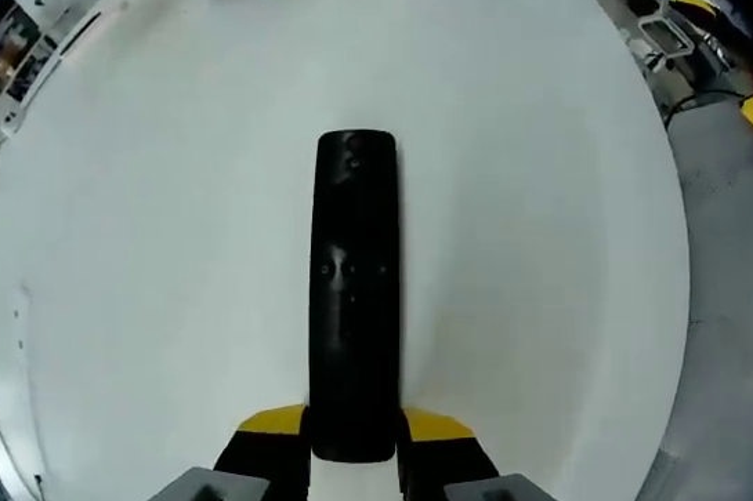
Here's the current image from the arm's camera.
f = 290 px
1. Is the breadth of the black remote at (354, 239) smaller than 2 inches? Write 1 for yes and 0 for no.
1
